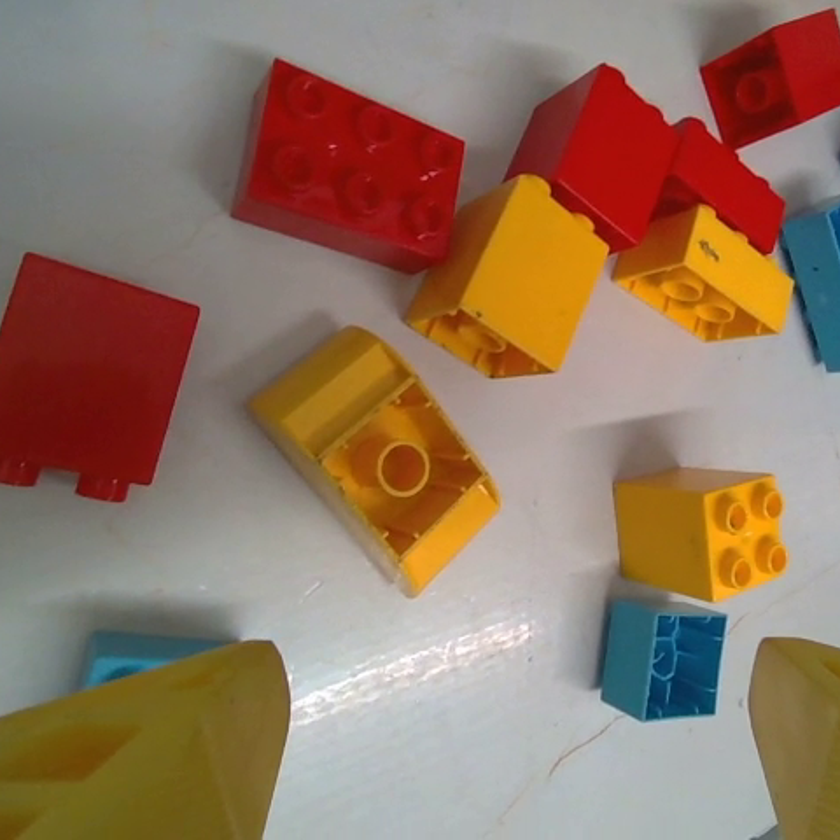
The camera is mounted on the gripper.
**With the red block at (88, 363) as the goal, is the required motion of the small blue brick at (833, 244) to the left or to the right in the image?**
left

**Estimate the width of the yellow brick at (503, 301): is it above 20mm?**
yes

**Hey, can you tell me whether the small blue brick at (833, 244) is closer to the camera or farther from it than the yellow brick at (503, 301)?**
farther

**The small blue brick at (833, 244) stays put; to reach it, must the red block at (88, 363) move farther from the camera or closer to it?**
farther

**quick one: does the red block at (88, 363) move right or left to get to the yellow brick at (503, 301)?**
right

